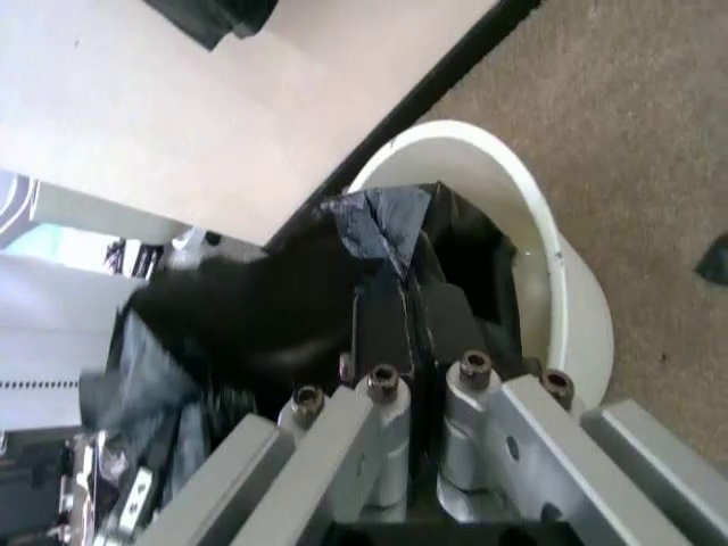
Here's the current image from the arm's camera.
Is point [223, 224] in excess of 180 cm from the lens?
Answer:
no
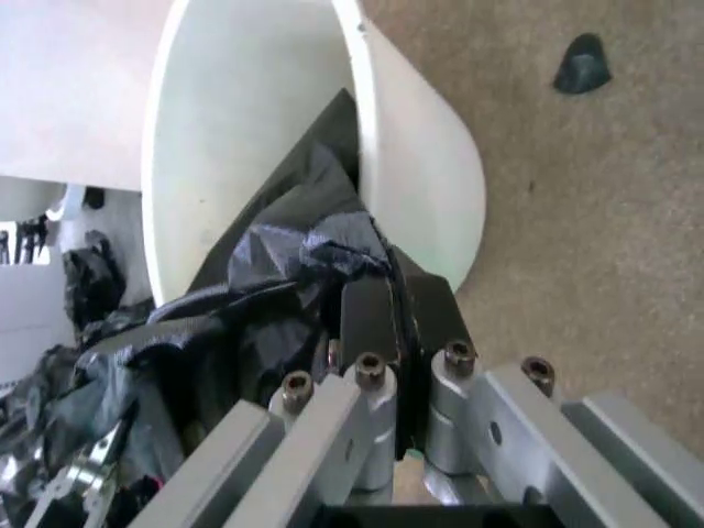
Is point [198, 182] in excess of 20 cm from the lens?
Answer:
yes
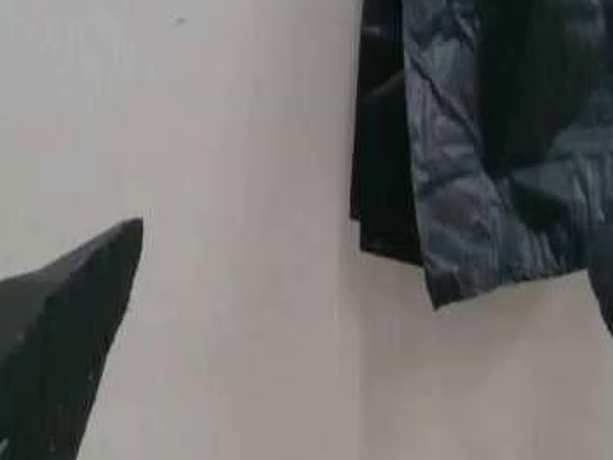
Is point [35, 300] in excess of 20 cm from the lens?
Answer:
no
